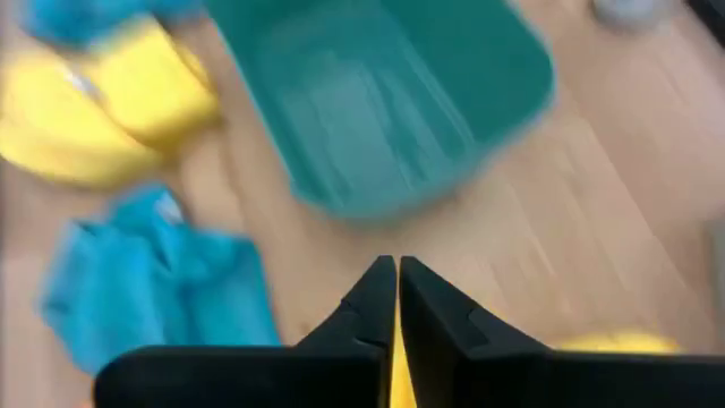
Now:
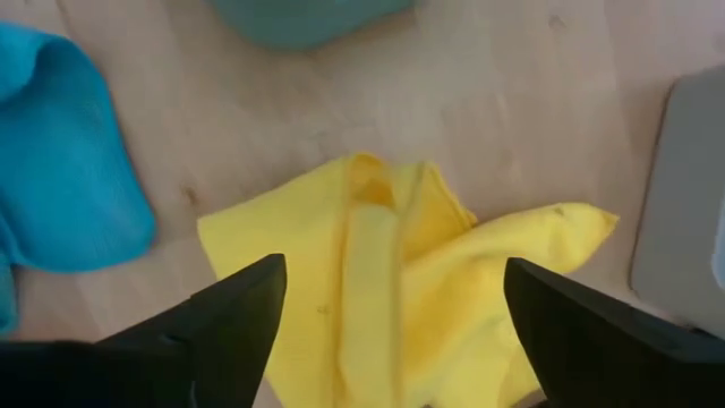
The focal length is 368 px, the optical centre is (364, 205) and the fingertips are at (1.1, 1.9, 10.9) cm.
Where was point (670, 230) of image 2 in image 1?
out of view
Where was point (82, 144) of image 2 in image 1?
[249, 301]
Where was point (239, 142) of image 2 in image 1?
[338, 289]
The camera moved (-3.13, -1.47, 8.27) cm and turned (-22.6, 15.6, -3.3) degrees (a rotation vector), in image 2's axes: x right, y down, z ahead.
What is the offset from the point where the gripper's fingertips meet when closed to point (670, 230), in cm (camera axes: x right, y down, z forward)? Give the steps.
Match in image 1: out of view, so can't triangulate
Estimated depth ≈ 26.1 cm
Right of the camera ≈ 22.0 cm
Down from the camera ≈ 1.8 cm
Offset = (right, down, depth) − fingertips = (22.0, 1.8, 26.1) − (1.1, 1.9, 10.9) = (20.9, -0.1, 15.2) cm
Would closing now pinch that exact spot? no
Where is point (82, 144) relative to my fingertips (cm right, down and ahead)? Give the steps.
Match in image 1: (249, 301)
Lens distortion: small
With the camera's turn undone = (249, 301) rotated by (22.6, -15.6, 3.3) degrees = (127, 145)
Parallax in x = 127 − 82 = 45 px
Pixels from centre = 127 − 364 = -237 px
Depth = (focal length × move right − pixels from centre × move ahead) ÷ parallax = (368 × (-3.13) − (-237) × 8.27) ÷ 45 = (-1151.84 − (-1959.99)) ÷ 45 = 808.15 ÷ 45 = 18.0 cm
Right of the camera ≈ -14.0 cm
Down from the camera ≈ -3.0 cm
Offset = (right, down, depth) − fingertips = (-14.0, -3.0, 18.0) − (1.1, 1.9, 10.9) = (-15.1, -4.9, 7.1) cm
Would closing now pinch that exact spot? no
